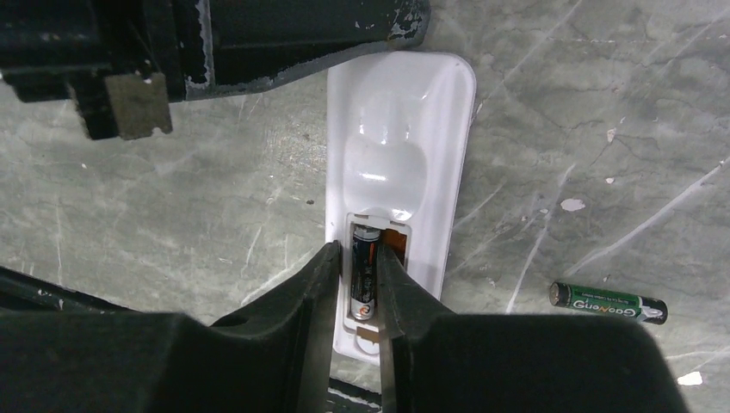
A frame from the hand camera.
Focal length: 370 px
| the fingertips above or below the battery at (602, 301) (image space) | above |
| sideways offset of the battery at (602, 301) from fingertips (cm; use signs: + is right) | 9.9 |
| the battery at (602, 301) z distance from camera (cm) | 14.9 |
